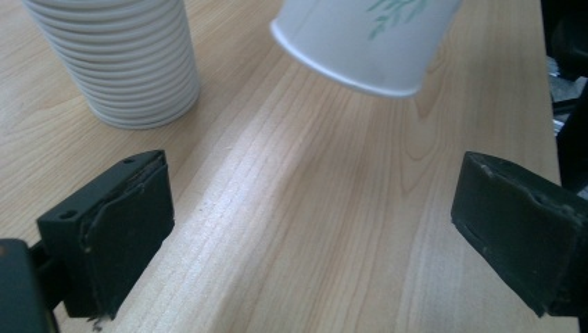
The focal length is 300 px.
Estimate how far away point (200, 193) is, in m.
0.172
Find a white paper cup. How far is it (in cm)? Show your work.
Pixel: (366, 42)
Opposite edges: (284, 48), (436, 48)
Size in the image = 436 - 284 = 152 px
Actual size ≈ 5.9 cm
Depth = focal length · actual size / size in the image = 300 · 5.9 / 152 = 11.6 cm
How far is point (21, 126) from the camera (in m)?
0.183
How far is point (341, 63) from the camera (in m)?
0.113
